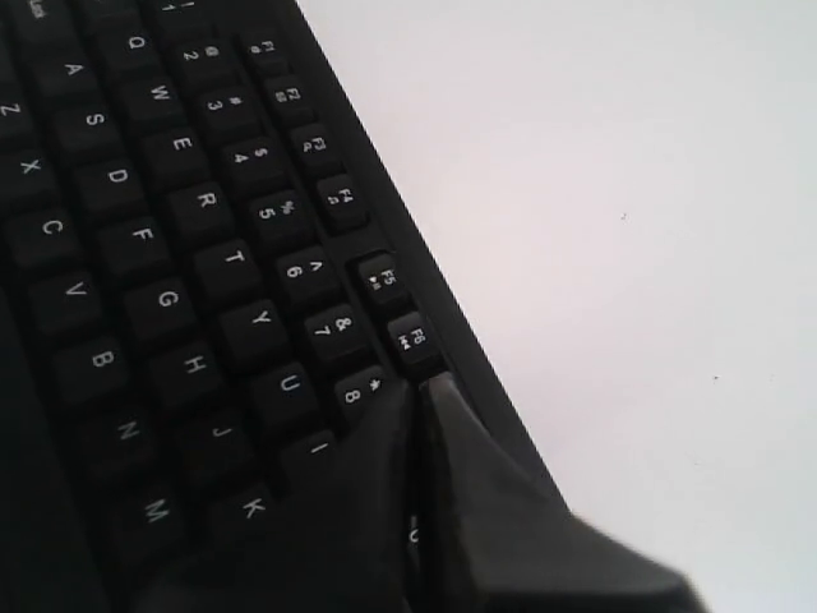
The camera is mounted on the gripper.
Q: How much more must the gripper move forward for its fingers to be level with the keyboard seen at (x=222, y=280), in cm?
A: About 5.7 cm
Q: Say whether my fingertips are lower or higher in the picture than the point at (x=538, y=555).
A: Higher
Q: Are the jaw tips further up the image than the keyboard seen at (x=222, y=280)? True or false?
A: False
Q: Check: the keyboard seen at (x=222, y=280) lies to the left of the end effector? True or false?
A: True
